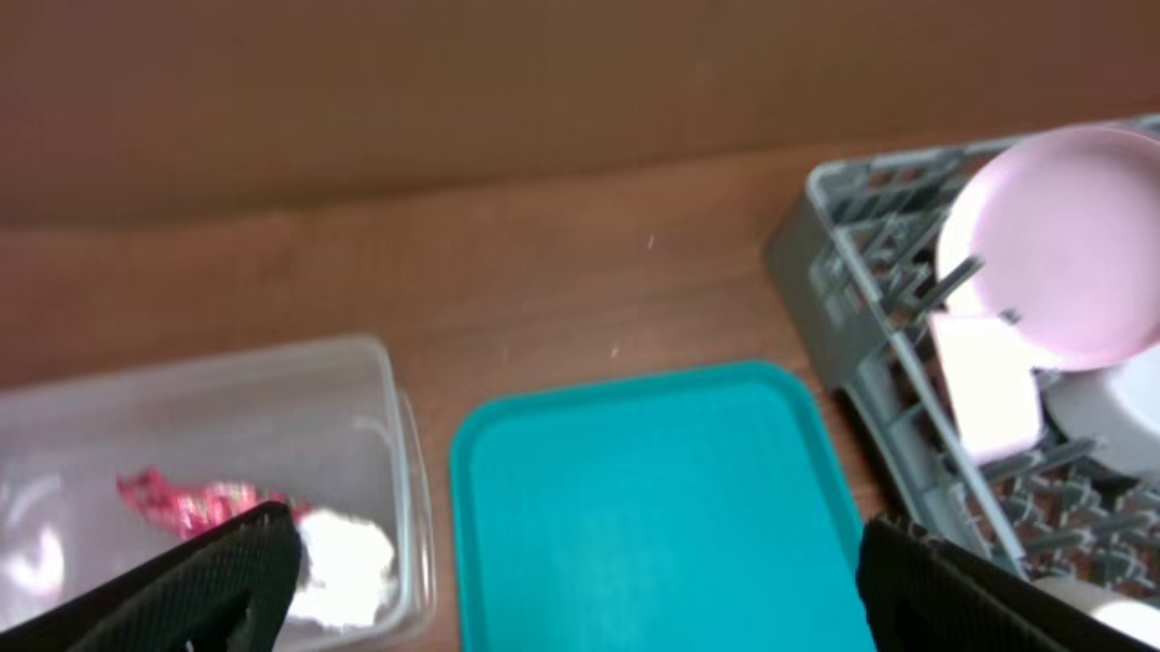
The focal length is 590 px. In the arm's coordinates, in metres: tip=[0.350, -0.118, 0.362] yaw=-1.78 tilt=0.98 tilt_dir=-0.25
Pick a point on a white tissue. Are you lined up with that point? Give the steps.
White tissue: at (347, 551)
Going straight down, the gripper lands at: (539, 636)
Gap right in the picture ≈ -0.134 m
Gap up in the picture ≈ 0.048 m
Picture right, in the arm's axes = (cos(yaw), sin(yaw)) = (cos(-1.78), sin(-1.78)) = (-0.208, -0.978)
Picture up, in the arm's axes = (-sin(yaw), cos(yaw)) = (0.978, -0.208)
Move = gap right * picture right + gap up * picture up = -0.134 * (-0.208, -0.978) + 0.048 * (0.978, -0.208) = (0.075, 0.121) m
New position = tip + move = (0.350, -0.118) + (0.075, 0.121) = (0.425, 0.003) m
Length of the move = sqrt(0.075^2 + 0.121^2) = 0.142 m
Lined up (within 0.02 m)? 0.142 >= 0.02, so no
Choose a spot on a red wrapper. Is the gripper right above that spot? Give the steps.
Red wrapper: at (183, 498)
Going straight down, the gripper lands at: (539, 636)
Gap right in the picture ≈ -0.255 m
Gap up in the picture ≈ 0.081 m
Picture right, in the arm's axes = (cos(yaw), sin(yaw)) = (cos(-1.78), sin(-1.78)) = (-0.208, -0.978)
Picture up, in the arm's axes = (-sin(yaw), cos(yaw)) = (0.978, -0.208)
Move = gap right * picture right + gap up * picture up = -0.255 * (-0.208, -0.978) + 0.081 * (0.978, -0.208) = (0.132, 0.233) m
New position = tip + move = (0.350, -0.118) + (0.132, 0.233) = (0.482, 0.115) m
Length of the move = sqrt(0.132^2 + 0.233^2) = 0.268 m
Lined up (within 0.02 m)? 0.268 >= 0.02, so no
